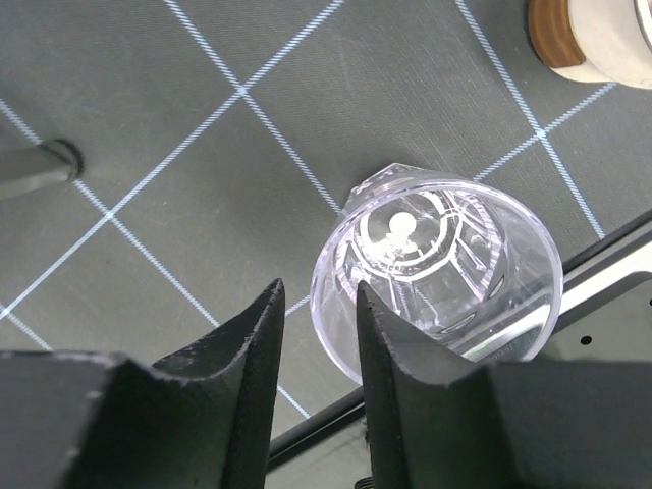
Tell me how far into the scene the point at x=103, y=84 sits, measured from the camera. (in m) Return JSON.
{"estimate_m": 0.201}
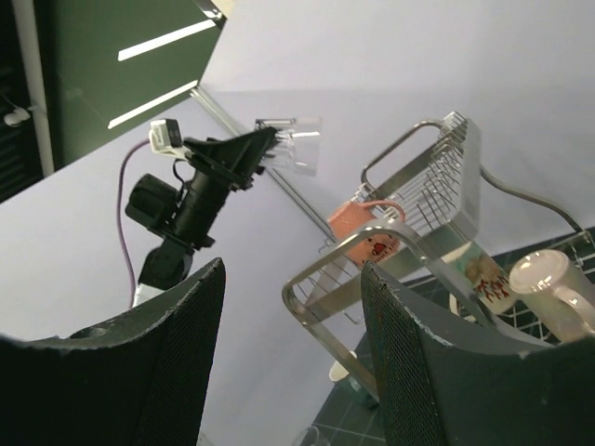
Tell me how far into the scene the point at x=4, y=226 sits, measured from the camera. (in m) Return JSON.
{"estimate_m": 0.809}
